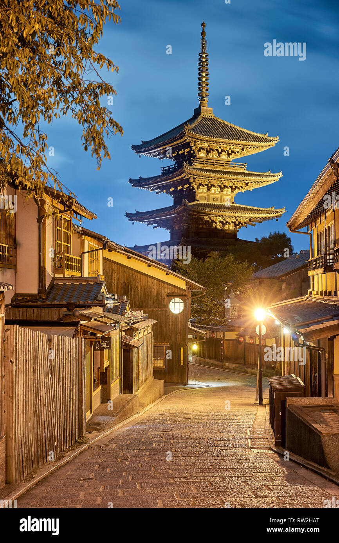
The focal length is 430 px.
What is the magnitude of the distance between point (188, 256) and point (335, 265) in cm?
3312

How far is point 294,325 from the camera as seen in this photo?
10641 millimetres

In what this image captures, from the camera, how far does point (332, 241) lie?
13.1 metres

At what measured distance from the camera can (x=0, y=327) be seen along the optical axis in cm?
520

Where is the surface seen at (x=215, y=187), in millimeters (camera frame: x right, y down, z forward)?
(5107, -9446, 48531)

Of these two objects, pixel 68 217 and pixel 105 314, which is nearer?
pixel 105 314

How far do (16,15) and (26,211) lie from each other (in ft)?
26.7

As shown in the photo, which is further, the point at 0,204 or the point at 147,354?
the point at 147,354

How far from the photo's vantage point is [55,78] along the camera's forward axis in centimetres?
717

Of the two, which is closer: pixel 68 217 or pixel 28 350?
pixel 28 350

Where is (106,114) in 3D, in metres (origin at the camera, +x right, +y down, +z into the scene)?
(-1.10, -2.73, 7.53)

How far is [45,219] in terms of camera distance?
44.7 feet

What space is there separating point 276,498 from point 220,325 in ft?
99.3

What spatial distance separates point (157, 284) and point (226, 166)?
26279mm

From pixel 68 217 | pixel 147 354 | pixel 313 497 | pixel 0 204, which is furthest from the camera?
pixel 147 354

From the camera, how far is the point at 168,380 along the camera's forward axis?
26.0 meters

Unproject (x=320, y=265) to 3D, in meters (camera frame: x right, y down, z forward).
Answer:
(4.64, -0.17, 13.30)

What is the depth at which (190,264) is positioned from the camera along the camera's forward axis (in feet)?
133

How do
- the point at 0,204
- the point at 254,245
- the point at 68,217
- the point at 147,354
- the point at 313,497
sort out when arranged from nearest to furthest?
the point at 313,497 < the point at 0,204 < the point at 68,217 < the point at 147,354 < the point at 254,245

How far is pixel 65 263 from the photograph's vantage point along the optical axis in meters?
16.5

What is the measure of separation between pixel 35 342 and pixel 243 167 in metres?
46.2

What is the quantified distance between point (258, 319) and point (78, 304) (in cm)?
802

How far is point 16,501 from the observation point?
16.0 ft
